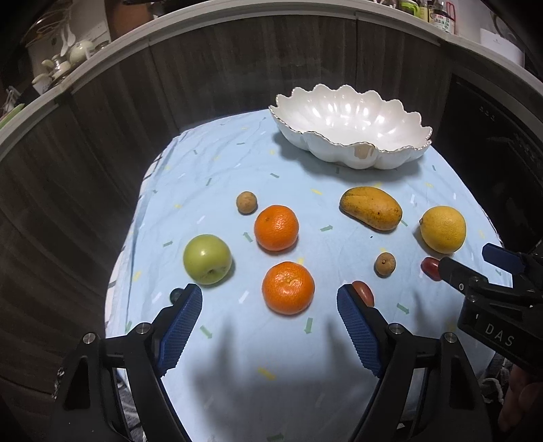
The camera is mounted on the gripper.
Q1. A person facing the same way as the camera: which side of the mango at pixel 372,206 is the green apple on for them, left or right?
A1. left

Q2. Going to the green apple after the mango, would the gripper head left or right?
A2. left

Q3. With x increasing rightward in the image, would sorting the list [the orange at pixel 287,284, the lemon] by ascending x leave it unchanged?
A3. yes

